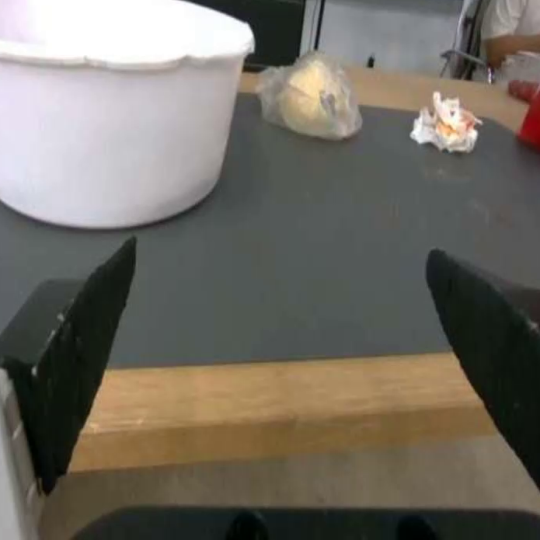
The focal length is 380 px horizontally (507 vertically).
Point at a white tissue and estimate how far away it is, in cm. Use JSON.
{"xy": [446, 129], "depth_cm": 47.7}
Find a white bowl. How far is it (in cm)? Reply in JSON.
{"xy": [94, 95], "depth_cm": 20.1}
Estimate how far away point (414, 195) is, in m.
0.368
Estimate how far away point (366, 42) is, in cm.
321.4
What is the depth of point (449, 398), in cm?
19.8
